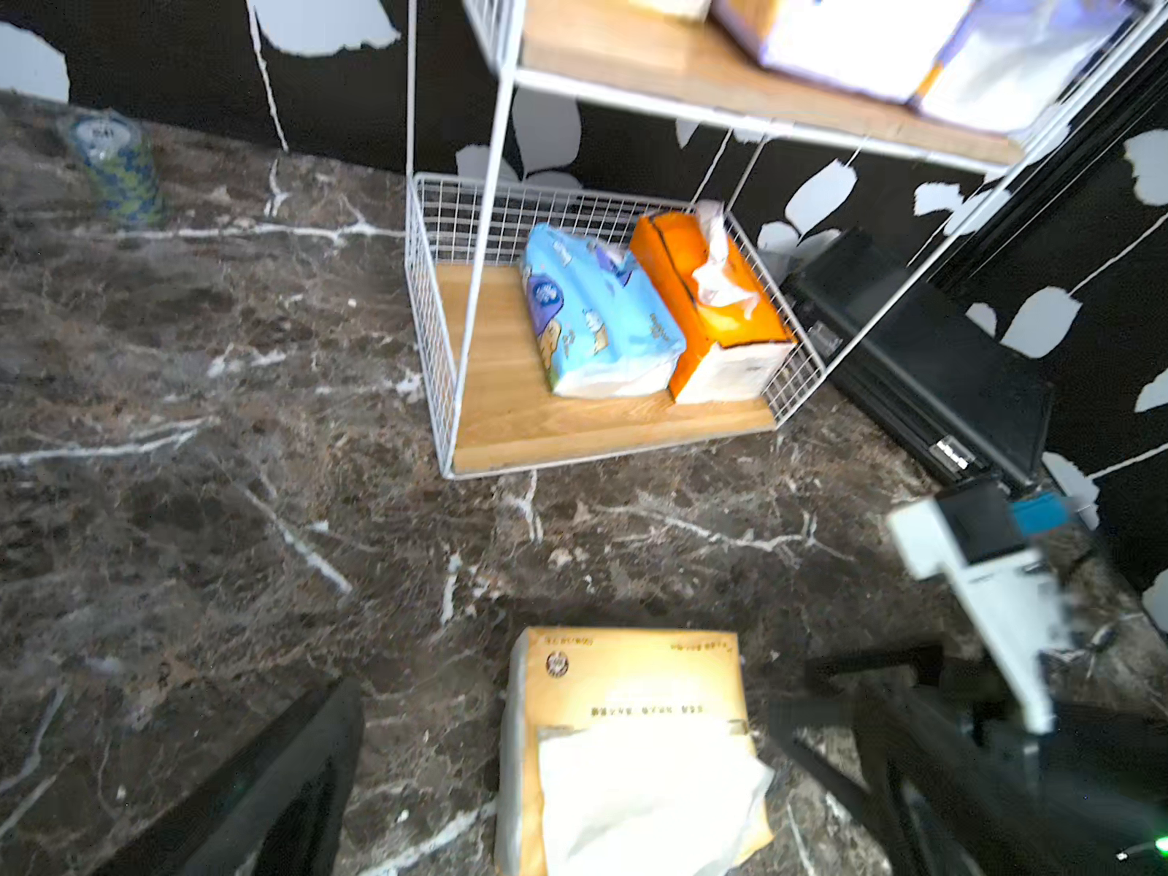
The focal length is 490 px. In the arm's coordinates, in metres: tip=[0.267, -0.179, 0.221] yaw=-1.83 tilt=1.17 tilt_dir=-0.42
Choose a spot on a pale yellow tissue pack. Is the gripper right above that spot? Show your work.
Pale yellow tissue pack: pixel (634, 743)
Going straight down, the gripper lands at: (475, 789)
Gap right in the picture ≈ 0.062 m
Gap up in the picture ≈ 0.014 m
Picture right, in the arm's axes = (cos(yaw), sin(yaw)) = (cos(-1.83), sin(-1.83)) = (-0.256, -0.967)
Picture up, in the arm's axes = (-sin(yaw), cos(yaw)) = (0.967, -0.256)
Move = gap right * picture right + gap up * picture up = 0.062 * (-0.256, -0.967) + 0.014 * (0.967, -0.256) = (-0.002, -0.064) m
Target = tip + move = (0.267, -0.179) + (-0.002, -0.064) = (0.265, -0.243) m
Distance to move = sqrt((-0.002)^2 + (-0.064)^2) = 0.064 m
Lined up (within 0.02 m)? 0.064 >= 0.02, so no
